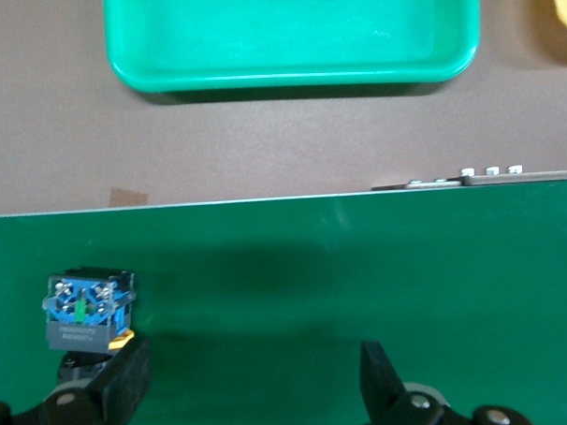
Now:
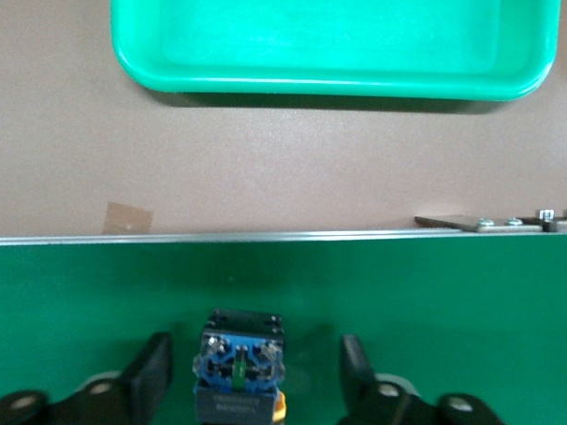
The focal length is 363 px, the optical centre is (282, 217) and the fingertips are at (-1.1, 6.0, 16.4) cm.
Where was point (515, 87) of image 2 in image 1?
[447, 68]
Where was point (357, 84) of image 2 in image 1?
[311, 75]
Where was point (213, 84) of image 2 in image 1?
[190, 83]
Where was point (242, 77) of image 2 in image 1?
[213, 76]
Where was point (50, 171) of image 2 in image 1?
[62, 165]
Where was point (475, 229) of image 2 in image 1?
[404, 186]
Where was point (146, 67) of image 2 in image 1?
[135, 73]
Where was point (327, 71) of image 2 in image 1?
[286, 67]
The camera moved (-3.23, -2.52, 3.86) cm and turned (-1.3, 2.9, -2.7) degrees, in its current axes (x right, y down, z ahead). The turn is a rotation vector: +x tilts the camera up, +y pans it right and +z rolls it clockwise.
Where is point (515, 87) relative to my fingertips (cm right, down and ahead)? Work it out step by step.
In image 1: (447, 68)
Lens distortion: small
Corrected for the turn = (447, 68) rotated by (1.3, -2.9, 2.7) degrees = (434, 69)
Shift in x = 434 - 515 = -81 px
Pixels from centre = 434 - 282 = 152 px
Depth = (focal length * move right - pixels from centre * move ahead) / shift = (363 * (-3.23) - 152 * 3.86) / (-81) = (-1172.49 - 586.72) / (-81) = -1759.21 / (-81) = 21.7 cm
Right of the camera ~ 14.1 cm
Down from the camera ~ -7.9 cm
From the fingertips = (right, down, depth) - fingertips = (14.1, -7.9, 21.7) - (-1.1, 6.0, 16.4) = (15.2, -13.9, 5.3) cm
If I closed now, would that point be between the fingertips? no
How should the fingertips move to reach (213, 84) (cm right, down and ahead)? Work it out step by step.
In image 1: (190, 83)
Lens distortion: small
Corrected for the turn = (190, 83) rotated by (1.3, -2.9, 2.7) degrees = (176, 67)
Shift in x = 176 - 213 = -37 px
Pixels from centre = 176 - 282 = -106 px
Depth = (focal length * move right - pixels from centre * move ahead) / shift = (363 * (-3.23) - (-106) * 3.86) / (-37) = (-1172.49 - (-409.16)) / (-37) = -763.33 / (-37) = 20.6 cm
Right of the camera = (x - centre x) * depth / focal length = (213 - 282) * 20.6 / 363 = -3.9 cm
Down from the camera = (y - centre y) * depth / focal length = (84 - 217) * 20.6 / 363 = -7.5 cm
From the fingertips = (right, down, depth) - fingertips = (-3.9, -7.5, 20.6) - (-1.1, 6.0, 16.4) = (-2.8, -13.5, 4.2) cm
If I closed now, would that point be between the fingertips? no
